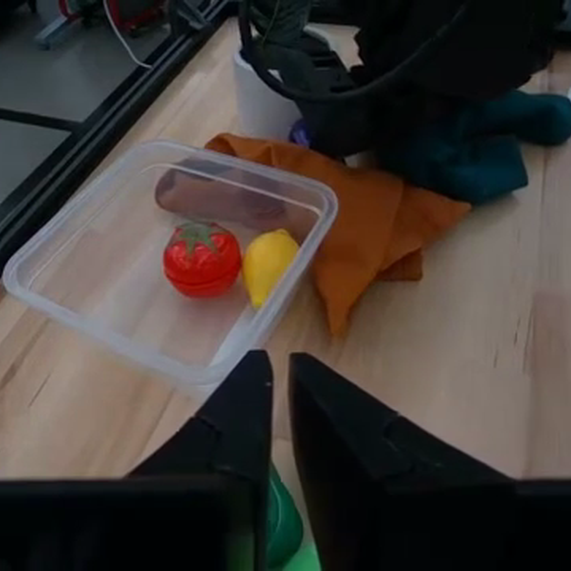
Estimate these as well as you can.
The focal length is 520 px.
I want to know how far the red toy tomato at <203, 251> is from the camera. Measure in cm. 34.0cm
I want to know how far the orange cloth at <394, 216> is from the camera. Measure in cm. 34.8cm
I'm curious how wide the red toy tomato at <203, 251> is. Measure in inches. 2.0in
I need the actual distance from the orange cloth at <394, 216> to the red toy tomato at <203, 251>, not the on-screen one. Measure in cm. 13.1cm
